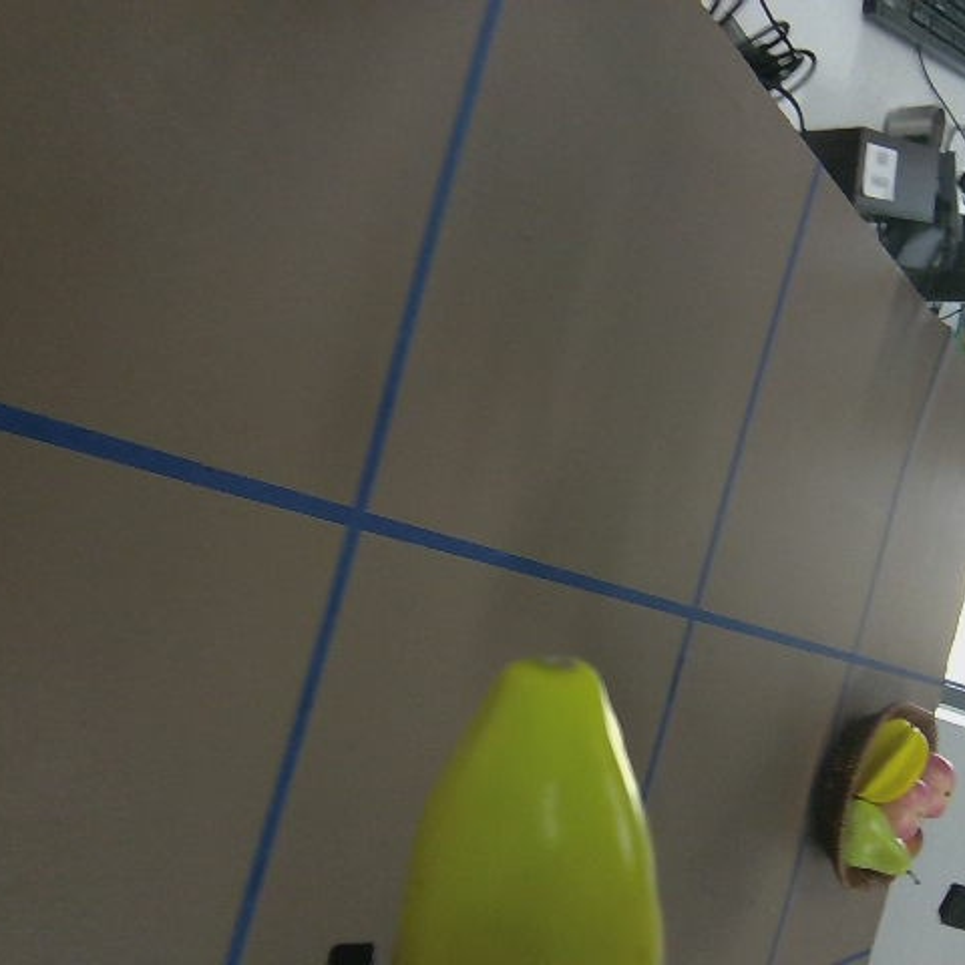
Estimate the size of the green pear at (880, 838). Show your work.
Real size: about 6.6 cm
Endpoints: (844, 830), (903, 843)
Apparent size = sqrt((903 - 844)^2 + (843 - 830)^2) = 60 px
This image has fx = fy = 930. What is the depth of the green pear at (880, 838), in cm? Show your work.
Depth = focal length * real size / apparent size = 930 * 6.6 / 60 = 102.3 cm
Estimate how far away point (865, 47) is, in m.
1.037
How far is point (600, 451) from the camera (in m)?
0.641
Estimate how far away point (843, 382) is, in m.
0.901
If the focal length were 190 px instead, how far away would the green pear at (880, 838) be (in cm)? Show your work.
Depth = focal length * real size / apparent size = 190 * 6.6 / 60 = 20.9 cm
